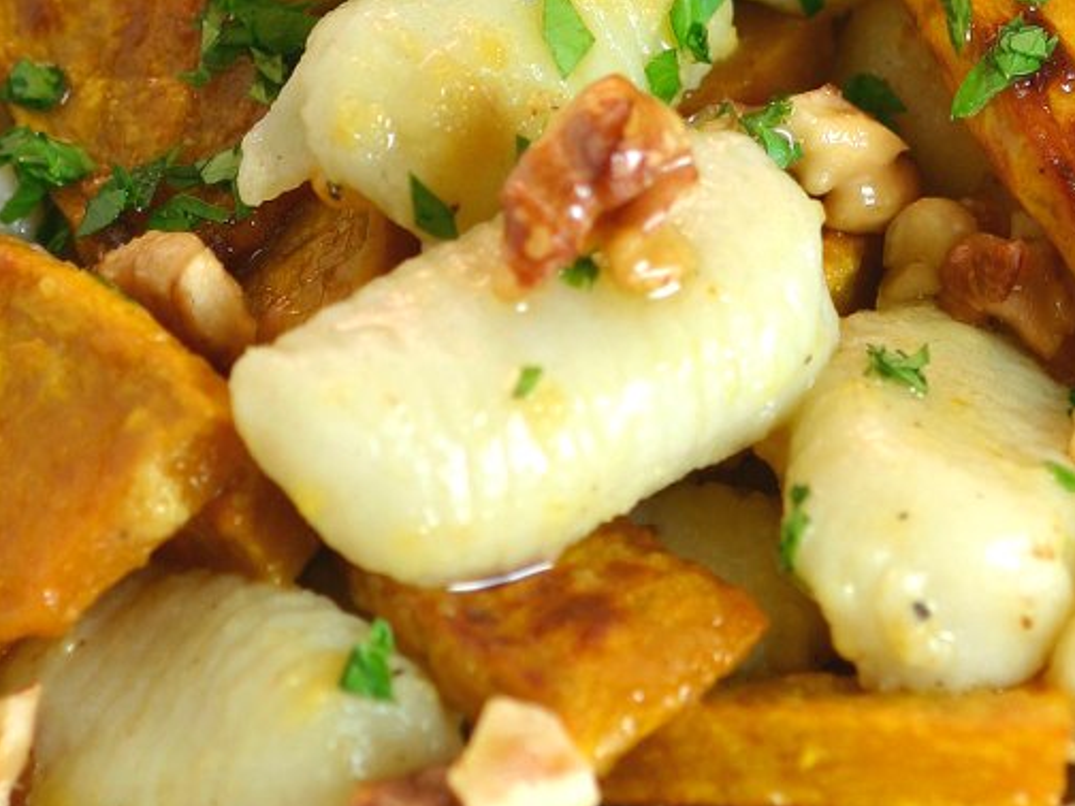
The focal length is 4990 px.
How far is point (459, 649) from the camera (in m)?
0.265
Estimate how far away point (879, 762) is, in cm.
26.2
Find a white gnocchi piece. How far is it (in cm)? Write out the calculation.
Location: (542, 382)
Edge pixels: (278, 478), (820, 271)
Span in pixels = √((820 − 278)² + (478 − 271)²) = 580 px
Real span ≈ 3.1 cm
Distance = focal length × real span ÷ span in pixels = 4990 × 3.1 ÷ 580 = 26.7 cm
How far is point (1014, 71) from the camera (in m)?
0.286
